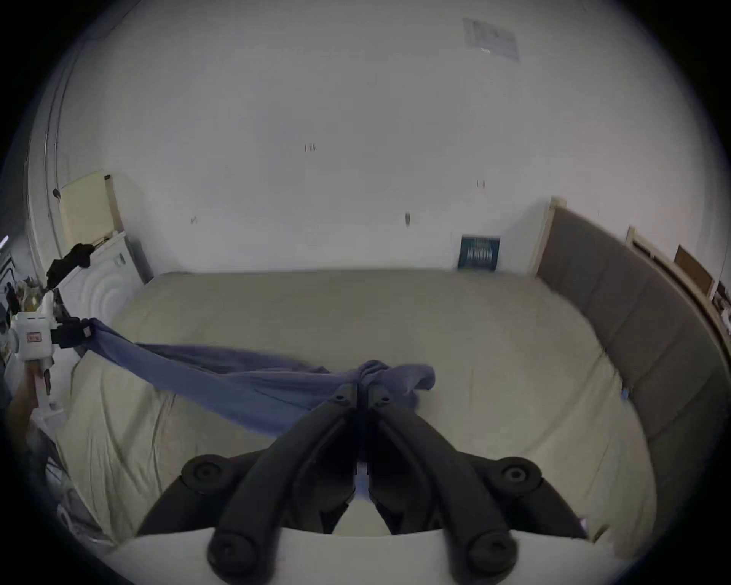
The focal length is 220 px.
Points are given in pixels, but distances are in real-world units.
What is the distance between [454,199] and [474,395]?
2.125ft

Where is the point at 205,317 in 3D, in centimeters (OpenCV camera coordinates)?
(-54.3, 8.3, 59.9)

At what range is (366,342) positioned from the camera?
0.508 m

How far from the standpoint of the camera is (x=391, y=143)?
2.001 ft

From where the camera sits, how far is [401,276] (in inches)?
30.36

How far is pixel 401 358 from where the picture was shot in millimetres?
459

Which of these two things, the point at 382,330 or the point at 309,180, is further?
the point at 309,180

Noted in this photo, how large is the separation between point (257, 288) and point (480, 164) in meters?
0.935

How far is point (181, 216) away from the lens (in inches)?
30.30

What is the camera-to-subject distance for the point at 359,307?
620 millimetres

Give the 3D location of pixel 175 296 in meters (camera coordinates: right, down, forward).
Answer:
(-0.847, 0.018, 0.719)

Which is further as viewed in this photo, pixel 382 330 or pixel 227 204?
pixel 227 204

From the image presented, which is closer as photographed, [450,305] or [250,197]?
[450,305]

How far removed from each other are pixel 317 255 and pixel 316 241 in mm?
60

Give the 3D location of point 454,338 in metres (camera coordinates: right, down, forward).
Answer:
(0.218, 0.112, 0.496)

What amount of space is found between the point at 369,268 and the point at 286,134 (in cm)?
61.1

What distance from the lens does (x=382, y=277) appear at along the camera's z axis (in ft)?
2.528

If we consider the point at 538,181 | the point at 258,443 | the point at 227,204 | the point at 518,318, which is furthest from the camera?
the point at 227,204

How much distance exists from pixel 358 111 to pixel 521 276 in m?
0.862

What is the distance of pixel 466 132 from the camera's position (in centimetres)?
55.4

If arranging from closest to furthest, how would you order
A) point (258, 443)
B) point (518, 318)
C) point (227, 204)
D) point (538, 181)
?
point (258, 443), point (518, 318), point (538, 181), point (227, 204)

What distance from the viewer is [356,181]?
0.691 metres

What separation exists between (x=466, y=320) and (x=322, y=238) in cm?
59.4
